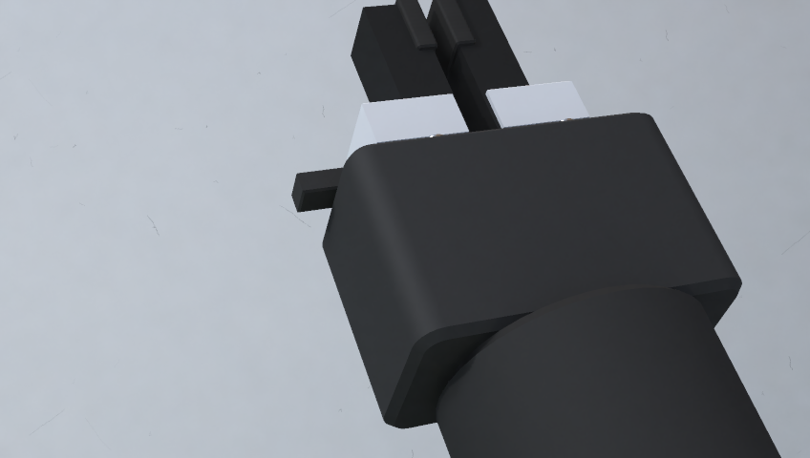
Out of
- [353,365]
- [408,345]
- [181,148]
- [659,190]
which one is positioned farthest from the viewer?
[181,148]

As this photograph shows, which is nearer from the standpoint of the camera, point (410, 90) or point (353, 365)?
point (410, 90)

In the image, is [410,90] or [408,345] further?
[410,90]

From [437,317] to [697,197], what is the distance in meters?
1.19

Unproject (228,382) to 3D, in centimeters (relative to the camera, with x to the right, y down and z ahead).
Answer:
(-17.5, 15.2, 134.6)

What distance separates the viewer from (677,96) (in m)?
1.47

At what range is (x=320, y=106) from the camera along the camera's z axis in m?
1.47

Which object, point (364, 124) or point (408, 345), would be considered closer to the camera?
point (408, 345)

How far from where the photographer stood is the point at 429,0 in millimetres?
1517

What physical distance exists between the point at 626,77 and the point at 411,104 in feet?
3.90

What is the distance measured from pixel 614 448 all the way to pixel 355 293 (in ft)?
0.25

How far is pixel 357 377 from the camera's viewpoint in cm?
134.8

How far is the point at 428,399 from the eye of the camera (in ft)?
0.97

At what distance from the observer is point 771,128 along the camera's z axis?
145.7 cm

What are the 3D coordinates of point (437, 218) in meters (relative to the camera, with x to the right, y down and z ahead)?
(0.007, -0.002, 0.292)

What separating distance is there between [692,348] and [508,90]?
3.59 inches

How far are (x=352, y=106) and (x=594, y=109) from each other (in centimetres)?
26.2

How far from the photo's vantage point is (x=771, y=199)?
1.43 metres

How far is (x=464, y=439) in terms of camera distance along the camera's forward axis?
0.921ft

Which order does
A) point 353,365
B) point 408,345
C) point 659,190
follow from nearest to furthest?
point 408,345
point 659,190
point 353,365

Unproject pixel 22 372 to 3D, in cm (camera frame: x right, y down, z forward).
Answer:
(-38.1, 14.3, 134.9)

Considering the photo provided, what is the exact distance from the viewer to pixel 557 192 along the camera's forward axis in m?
0.30

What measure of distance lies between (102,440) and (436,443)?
12.86 inches
